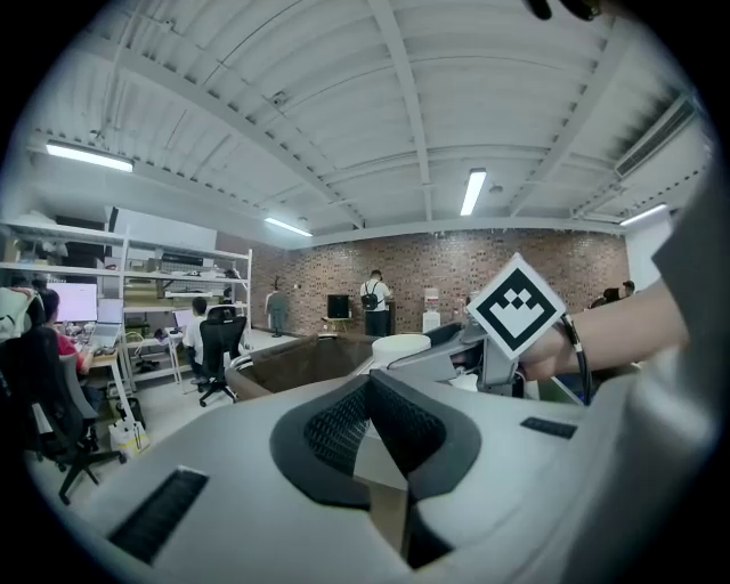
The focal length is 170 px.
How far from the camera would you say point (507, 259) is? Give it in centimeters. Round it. 278 cm
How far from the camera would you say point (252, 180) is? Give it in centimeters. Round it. 206 cm
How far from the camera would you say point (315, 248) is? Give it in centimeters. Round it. 428 cm
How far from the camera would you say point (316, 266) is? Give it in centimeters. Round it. 423 cm
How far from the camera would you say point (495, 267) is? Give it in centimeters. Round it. 286 cm
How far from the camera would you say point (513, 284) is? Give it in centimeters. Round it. 12 cm
